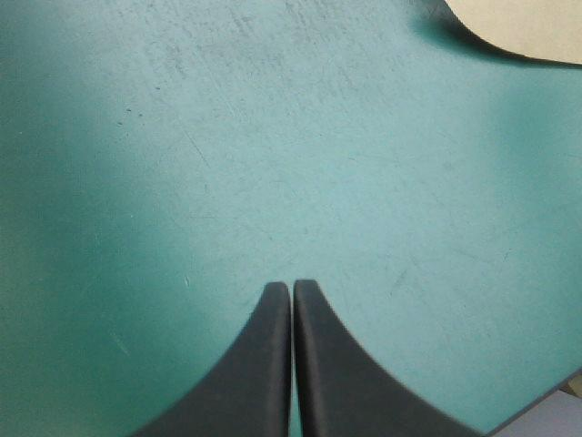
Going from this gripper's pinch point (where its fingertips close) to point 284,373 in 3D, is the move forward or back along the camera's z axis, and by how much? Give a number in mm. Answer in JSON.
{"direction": "back", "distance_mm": 40}

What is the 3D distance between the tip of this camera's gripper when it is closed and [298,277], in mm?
188

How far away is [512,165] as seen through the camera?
351 mm

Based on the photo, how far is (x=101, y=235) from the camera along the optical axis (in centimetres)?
31.5

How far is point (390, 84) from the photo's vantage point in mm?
382

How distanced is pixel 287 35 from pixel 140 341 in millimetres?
279

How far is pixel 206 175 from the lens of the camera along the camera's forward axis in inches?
13.32

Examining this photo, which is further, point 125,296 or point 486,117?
point 486,117

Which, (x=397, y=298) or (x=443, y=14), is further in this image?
(x=443, y=14)

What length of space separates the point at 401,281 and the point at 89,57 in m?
0.310

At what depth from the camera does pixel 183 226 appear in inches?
12.59

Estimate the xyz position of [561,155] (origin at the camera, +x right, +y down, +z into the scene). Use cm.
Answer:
(21.5, -3.2, 35.6)

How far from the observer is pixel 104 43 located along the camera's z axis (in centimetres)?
39.0

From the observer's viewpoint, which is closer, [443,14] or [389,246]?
[389,246]

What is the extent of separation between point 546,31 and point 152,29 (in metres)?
0.343

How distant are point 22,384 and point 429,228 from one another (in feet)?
0.924

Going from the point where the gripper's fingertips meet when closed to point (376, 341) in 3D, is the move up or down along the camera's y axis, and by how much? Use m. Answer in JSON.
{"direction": "down", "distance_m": 0.062}

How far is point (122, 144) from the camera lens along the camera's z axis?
1.139 ft

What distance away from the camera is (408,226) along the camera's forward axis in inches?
12.83

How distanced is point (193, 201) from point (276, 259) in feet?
0.247

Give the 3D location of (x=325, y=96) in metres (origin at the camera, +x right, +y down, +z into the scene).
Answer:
(0.031, -0.083, 0.374)

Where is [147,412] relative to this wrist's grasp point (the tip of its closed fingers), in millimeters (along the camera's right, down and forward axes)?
(-84, 97, 148)

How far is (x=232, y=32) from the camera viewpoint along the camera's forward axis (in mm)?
402

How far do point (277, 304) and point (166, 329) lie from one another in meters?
0.211

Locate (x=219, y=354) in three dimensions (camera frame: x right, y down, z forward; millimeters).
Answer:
(-43, 100, 284)
